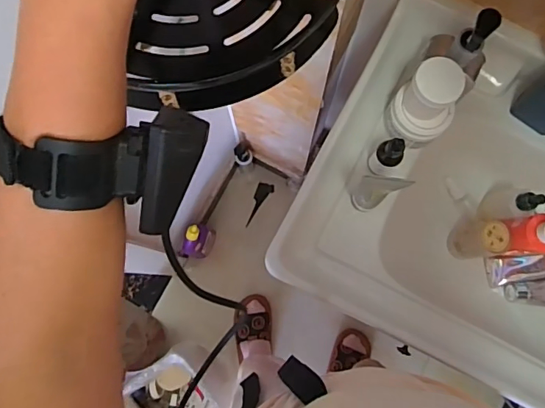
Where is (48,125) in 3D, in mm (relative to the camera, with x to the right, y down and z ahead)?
(-104, -37, 229)

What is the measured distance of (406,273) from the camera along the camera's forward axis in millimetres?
829

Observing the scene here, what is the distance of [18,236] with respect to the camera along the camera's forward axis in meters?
0.248

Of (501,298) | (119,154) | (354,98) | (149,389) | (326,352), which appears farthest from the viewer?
(326,352)

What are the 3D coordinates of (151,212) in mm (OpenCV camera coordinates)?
(-70, 5, 282)

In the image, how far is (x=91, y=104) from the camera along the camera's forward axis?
0.761 feet

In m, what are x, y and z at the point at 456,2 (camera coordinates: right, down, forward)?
(0.261, -0.286, 0.680)

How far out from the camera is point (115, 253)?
284mm

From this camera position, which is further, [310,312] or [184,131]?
[310,312]

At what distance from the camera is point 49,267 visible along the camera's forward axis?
257mm

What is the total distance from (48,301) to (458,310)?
2.347 ft

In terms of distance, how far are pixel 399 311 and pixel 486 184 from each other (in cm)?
29.9

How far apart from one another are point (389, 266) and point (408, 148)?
0.231m

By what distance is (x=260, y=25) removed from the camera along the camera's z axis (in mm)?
558

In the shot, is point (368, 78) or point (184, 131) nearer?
point (184, 131)

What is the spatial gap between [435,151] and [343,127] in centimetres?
20.8

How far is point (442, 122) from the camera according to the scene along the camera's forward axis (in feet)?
2.170

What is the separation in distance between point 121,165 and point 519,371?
668 mm

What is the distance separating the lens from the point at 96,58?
0.727 ft

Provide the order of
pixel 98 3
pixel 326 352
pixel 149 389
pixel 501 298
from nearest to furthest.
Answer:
pixel 98 3, pixel 501 298, pixel 149 389, pixel 326 352

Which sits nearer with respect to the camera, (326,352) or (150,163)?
(150,163)

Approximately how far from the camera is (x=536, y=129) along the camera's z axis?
0.719m

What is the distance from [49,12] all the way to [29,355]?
17.4 cm
